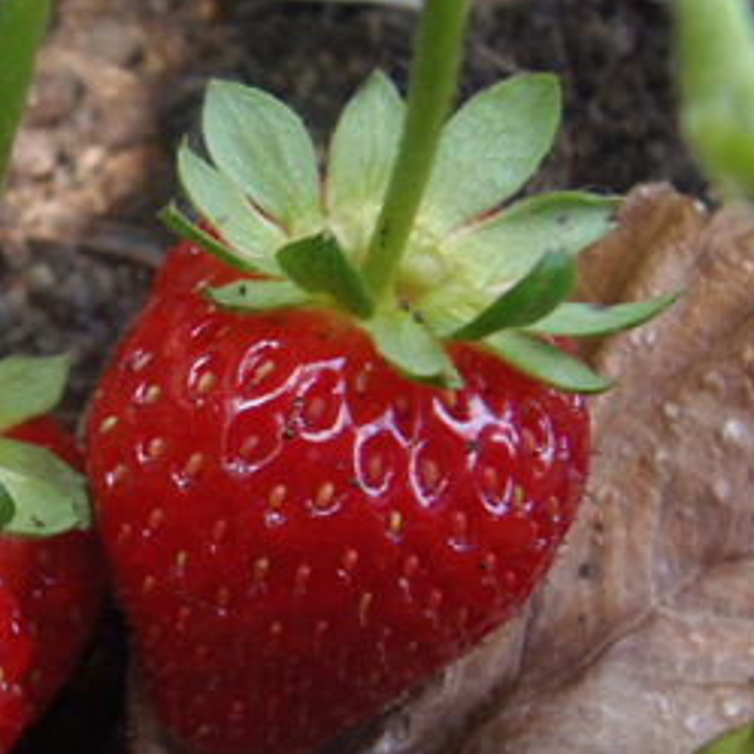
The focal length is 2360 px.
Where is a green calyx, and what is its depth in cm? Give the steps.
Location: (443, 246)
Edge pixels: (183, 162), (667, 301)
Apparent size = √((667 − 183)² + (301 − 162)²) = 504 px
Actual size ≈ 2.9 cm
Depth = focal length × actual size / apparent size = 2360 × 2.9 / 504 = 13.6 cm
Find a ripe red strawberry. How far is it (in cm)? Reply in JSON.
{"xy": [340, 419], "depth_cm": 13.3}
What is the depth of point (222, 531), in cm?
13.5
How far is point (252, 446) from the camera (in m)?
0.134
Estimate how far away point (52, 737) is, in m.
0.161
